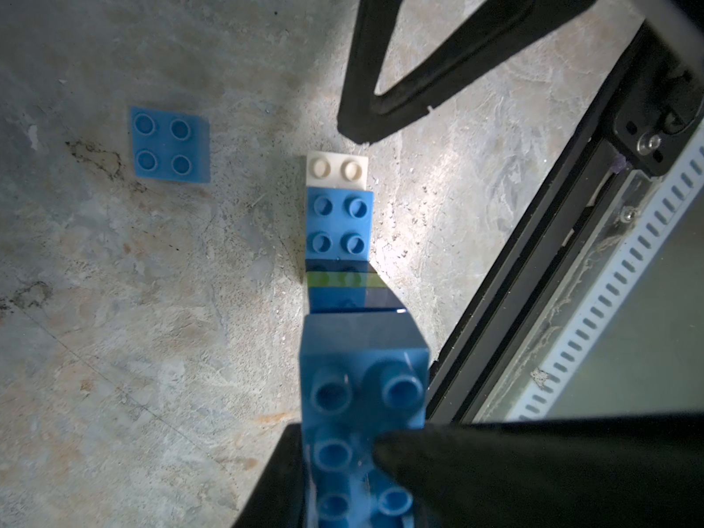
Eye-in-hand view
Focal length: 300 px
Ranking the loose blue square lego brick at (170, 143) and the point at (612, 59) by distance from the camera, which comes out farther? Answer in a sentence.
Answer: The point at (612, 59) is the more distant one.
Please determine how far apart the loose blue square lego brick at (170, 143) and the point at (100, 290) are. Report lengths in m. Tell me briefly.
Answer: Roughly 0.098 m.
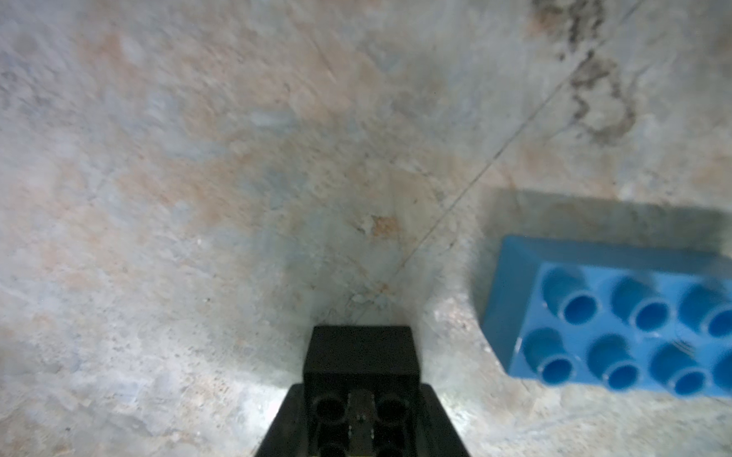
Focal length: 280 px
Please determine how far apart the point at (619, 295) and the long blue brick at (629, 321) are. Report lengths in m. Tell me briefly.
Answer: Roughly 0.006 m.
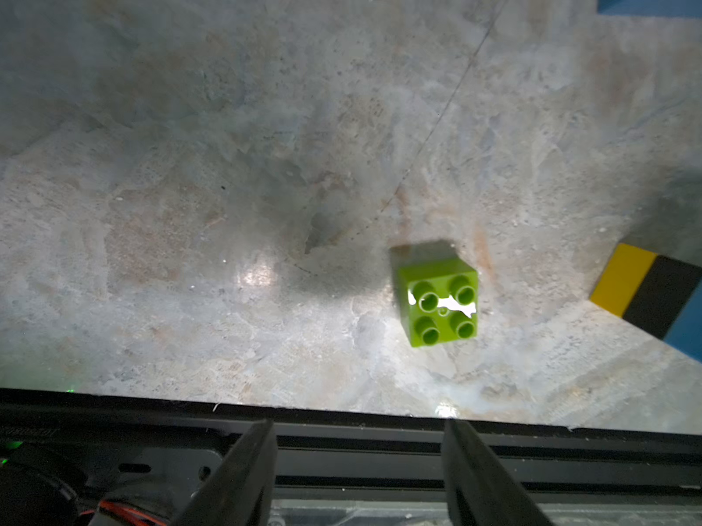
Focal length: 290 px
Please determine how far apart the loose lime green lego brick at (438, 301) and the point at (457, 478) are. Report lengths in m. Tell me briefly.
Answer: Roughly 0.060 m.
